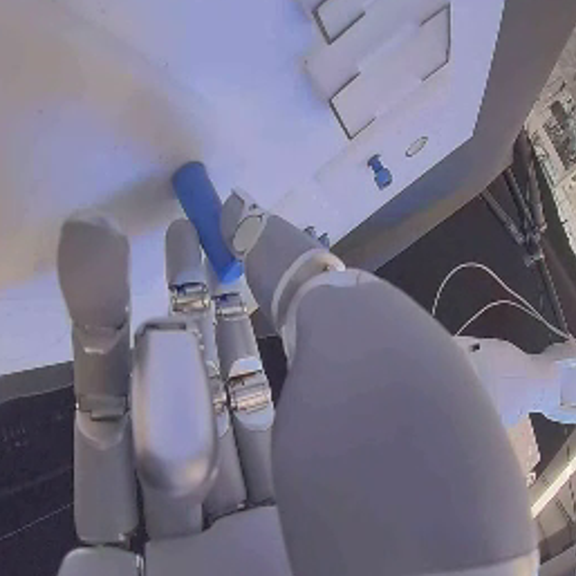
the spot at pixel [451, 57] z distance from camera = 16.4 centimeters
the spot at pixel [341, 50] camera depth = 11.3 centimeters
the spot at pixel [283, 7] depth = 10.0 centimeters
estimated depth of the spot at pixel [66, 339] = 19.9 centimeters
